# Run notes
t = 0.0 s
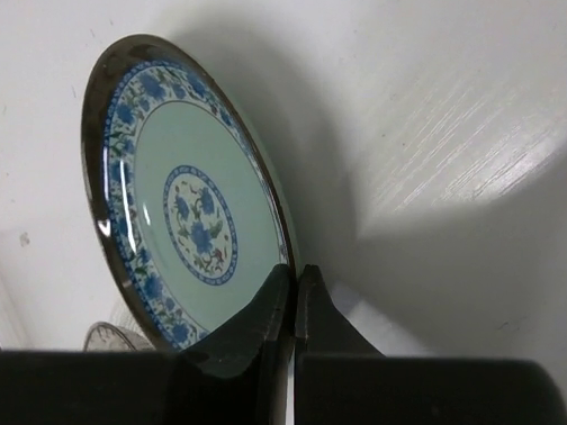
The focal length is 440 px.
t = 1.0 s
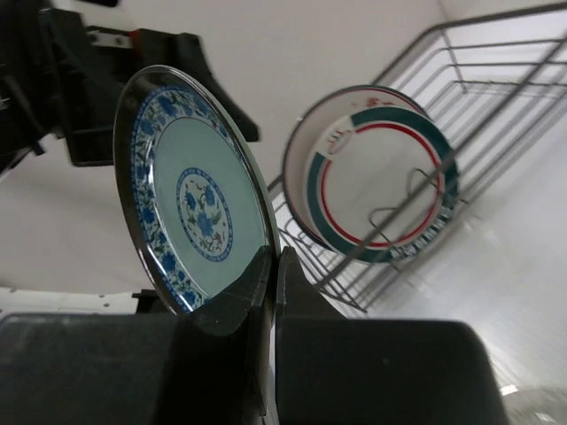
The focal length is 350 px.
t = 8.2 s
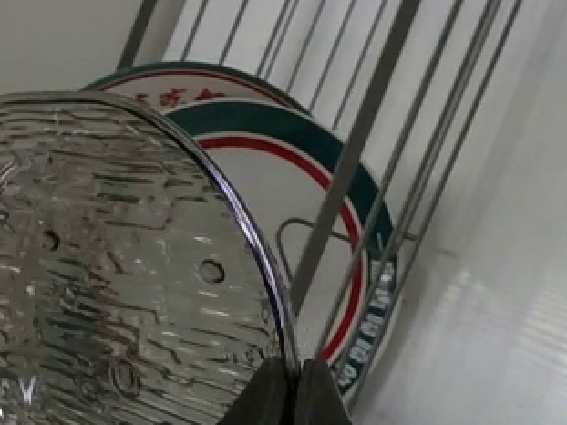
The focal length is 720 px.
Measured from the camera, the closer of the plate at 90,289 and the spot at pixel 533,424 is the plate at 90,289.
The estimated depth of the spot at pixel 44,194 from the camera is 7.3 inches.
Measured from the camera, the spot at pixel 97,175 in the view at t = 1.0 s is 25.6 inches away.
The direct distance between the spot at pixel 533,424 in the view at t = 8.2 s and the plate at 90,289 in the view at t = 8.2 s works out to 8.9 inches.
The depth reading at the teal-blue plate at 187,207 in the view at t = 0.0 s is 7.6 inches.
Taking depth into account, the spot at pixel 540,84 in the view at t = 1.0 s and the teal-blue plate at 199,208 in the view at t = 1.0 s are 19.6 inches apart.
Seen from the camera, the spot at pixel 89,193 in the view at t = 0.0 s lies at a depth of 9.1 inches.
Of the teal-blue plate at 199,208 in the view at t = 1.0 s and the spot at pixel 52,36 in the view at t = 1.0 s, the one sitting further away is the spot at pixel 52,36 in the view at t = 1.0 s.
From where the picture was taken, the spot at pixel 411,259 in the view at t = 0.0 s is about 5.0 inches away.
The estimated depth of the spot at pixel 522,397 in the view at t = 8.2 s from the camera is 12.9 inches.
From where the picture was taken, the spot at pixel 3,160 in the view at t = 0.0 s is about 16.2 inches away.
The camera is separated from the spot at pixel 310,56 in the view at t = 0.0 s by 5.5 inches.
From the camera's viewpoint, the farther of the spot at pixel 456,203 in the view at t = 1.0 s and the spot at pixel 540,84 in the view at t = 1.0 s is the spot at pixel 540,84 in the view at t = 1.0 s.
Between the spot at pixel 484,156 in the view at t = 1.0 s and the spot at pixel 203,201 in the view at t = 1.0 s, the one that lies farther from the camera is the spot at pixel 484,156 in the view at t = 1.0 s.
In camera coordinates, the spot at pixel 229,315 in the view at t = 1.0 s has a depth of 3.0 inches.
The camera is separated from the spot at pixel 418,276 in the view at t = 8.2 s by 15.6 inches.
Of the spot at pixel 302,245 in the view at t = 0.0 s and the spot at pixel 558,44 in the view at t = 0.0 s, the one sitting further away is the spot at pixel 302,245 in the view at t = 0.0 s.
